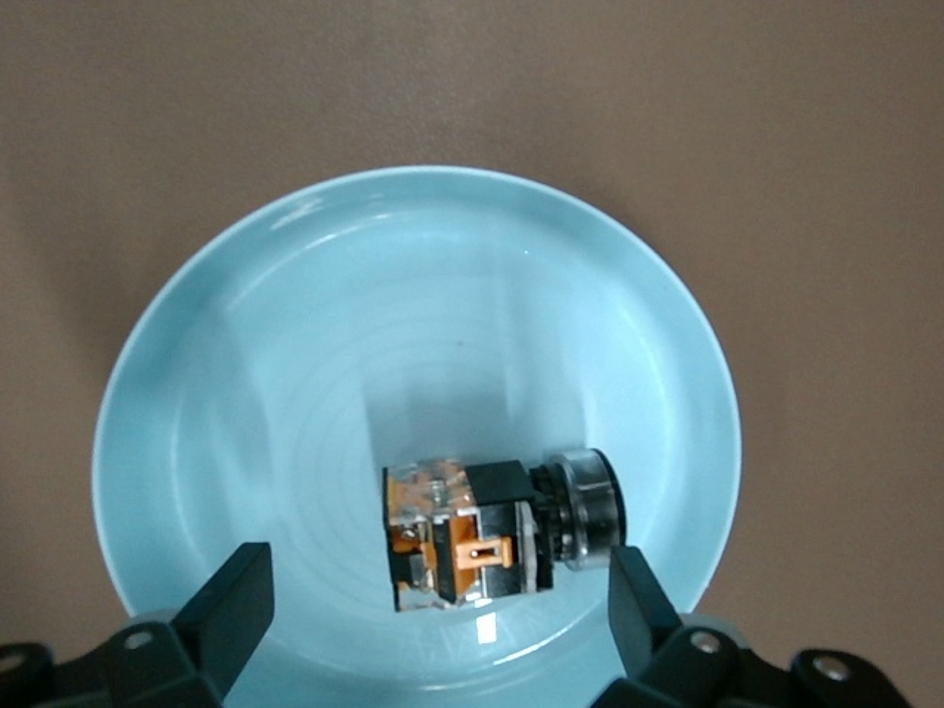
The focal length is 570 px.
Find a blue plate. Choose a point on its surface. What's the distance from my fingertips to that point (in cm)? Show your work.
Where the fingertips would meet: at (440, 576), depth ≈ 16.4 cm
Blue plate: at (398, 316), depth ≈ 16.7 cm
Forward = object depth − fingertip depth = 16.7 − 16.4 = 0.3 cm
Right of the fingertips ≈ -1.2 cm
Down from the fingertips ≈ -7.5 cm
Total distance = √(forward² + right² + down²) = √(0.3² + (-1.2)² + (-7.5)²) = 7.6 cm
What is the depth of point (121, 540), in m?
0.16
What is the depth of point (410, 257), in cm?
16.2
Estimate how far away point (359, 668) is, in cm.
19.1
